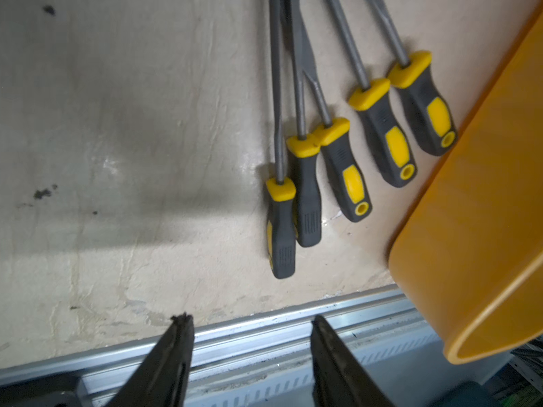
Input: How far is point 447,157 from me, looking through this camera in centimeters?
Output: 15.2 centimetres.
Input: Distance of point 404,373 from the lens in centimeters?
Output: 35.6 centimetres.
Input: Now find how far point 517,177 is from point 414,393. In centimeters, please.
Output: 48.4 centimetres.
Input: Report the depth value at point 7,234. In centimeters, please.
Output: 8.7 centimetres.
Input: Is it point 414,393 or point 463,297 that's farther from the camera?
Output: Point 414,393.
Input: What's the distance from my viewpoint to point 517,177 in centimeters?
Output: 11.9 centimetres.
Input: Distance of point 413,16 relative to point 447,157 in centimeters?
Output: 8.4 centimetres.
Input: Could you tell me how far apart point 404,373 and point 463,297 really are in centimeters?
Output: 30.3 centimetres.
